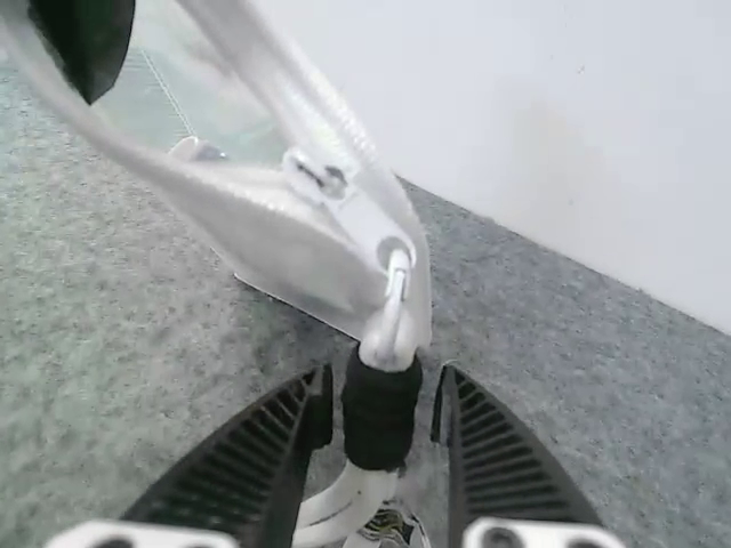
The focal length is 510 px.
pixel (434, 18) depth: 41.2 centimeters
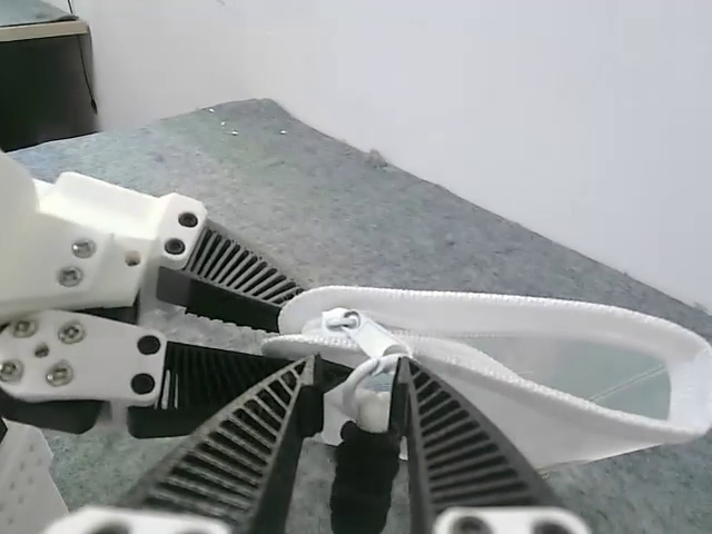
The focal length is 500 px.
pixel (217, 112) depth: 77.3 centimeters
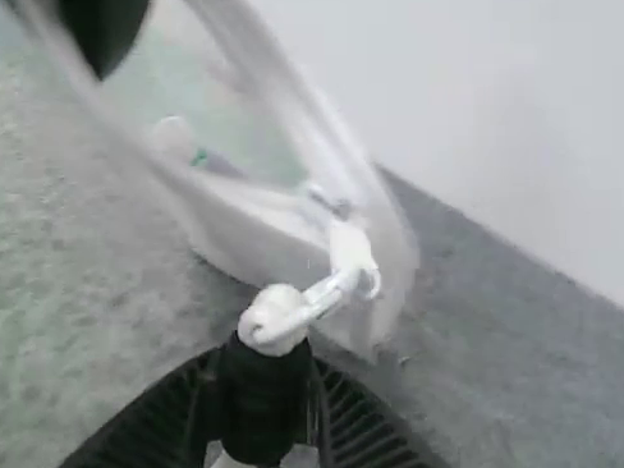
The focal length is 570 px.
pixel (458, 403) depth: 32.0 centimeters
